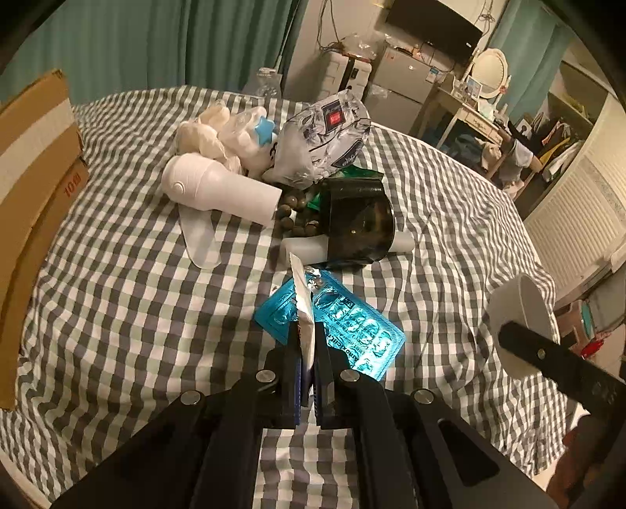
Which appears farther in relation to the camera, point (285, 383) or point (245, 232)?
point (245, 232)

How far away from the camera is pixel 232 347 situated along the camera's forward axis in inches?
5.77

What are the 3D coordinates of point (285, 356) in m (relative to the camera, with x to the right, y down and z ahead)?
(-0.007, 0.034, 0.088)

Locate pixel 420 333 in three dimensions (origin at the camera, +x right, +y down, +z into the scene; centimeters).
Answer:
(9.9, 5.6, 18.4)

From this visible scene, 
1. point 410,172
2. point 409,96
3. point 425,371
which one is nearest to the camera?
point 425,371

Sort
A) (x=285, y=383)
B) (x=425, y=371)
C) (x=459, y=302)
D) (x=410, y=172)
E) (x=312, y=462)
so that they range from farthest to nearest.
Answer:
(x=410, y=172), (x=459, y=302), (x=425, y=371), (x=312, y=462), (x=285, y=383)

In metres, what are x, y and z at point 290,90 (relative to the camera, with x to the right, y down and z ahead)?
(-0.109, -1.372, 1.496)

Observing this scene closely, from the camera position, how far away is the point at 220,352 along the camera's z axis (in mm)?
143

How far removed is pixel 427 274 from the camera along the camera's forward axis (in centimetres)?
21.6

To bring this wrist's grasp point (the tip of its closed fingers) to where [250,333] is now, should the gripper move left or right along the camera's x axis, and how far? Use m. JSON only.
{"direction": "left", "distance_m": 0.035}

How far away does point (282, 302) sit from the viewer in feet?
0.530

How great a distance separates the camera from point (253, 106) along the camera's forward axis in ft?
0.944

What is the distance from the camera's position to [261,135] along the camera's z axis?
0.584ft

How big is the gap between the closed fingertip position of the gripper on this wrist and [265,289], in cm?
5.3

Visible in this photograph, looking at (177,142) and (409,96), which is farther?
(409,96)

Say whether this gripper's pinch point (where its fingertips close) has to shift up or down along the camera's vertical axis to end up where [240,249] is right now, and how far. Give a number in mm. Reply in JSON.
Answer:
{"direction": "up", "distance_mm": 49}

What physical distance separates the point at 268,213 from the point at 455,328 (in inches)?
7.85

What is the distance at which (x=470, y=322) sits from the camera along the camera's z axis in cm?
20.3

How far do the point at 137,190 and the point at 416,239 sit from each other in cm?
29.4

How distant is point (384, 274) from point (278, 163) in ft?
0.425

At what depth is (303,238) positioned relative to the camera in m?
0.187

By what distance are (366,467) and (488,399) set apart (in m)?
0.221

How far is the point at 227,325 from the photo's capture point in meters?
0.153

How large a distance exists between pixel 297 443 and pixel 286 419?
0.089 m

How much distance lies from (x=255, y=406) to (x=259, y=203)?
150 mm

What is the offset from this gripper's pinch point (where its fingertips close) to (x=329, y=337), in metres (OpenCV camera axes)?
(0.017, 0.012, 0.029)
